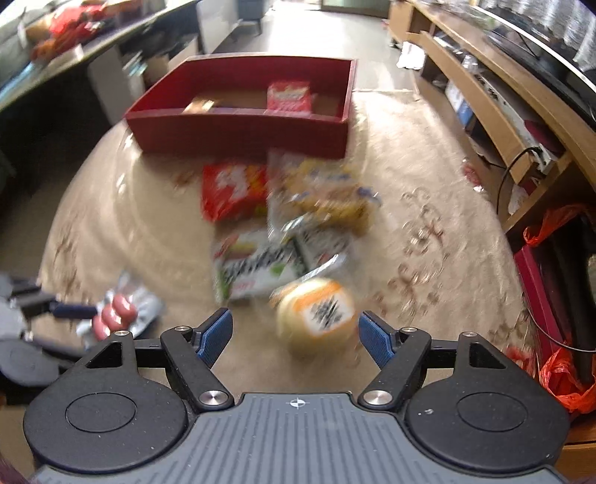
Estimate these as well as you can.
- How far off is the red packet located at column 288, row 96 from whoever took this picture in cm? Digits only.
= 32.4
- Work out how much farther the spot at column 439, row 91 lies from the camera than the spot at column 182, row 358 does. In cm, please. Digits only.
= 64.8
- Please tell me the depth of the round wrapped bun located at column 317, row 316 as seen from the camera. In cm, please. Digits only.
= 18.6
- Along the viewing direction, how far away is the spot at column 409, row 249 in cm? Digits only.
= 25.4
